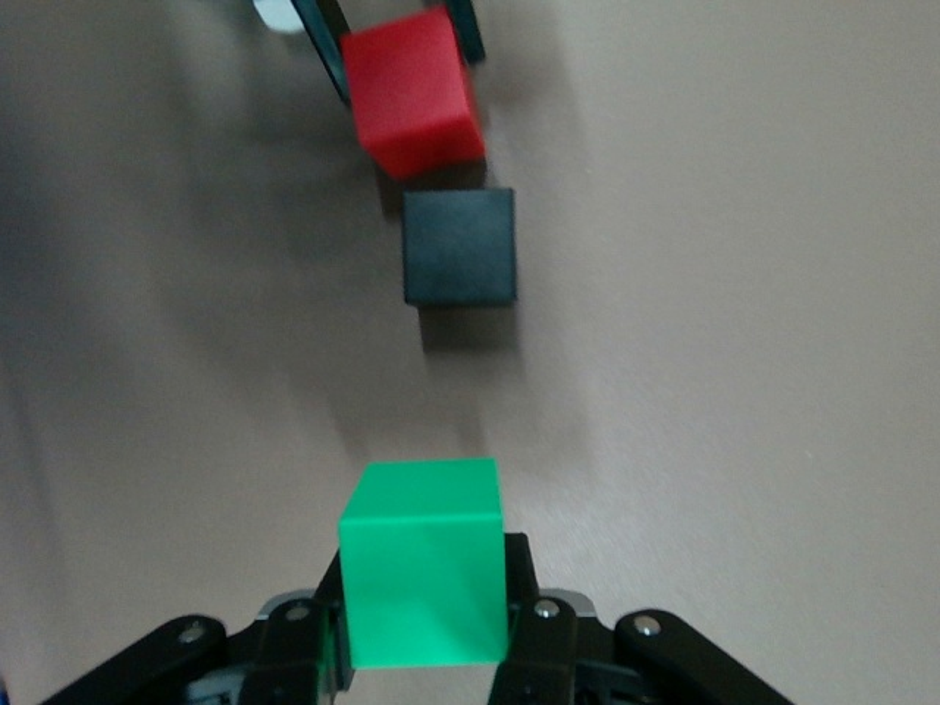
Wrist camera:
In this image, the depth of the green cube at 423,582 is roughly 11cm.
Edge to edge, the black cube at 460,244 spans 3cm.
From where the picture was taken, the black cube at 460,244 is about 16cm away.
From where the picture was taken, the red cube at 411,93 is about 17cm away.
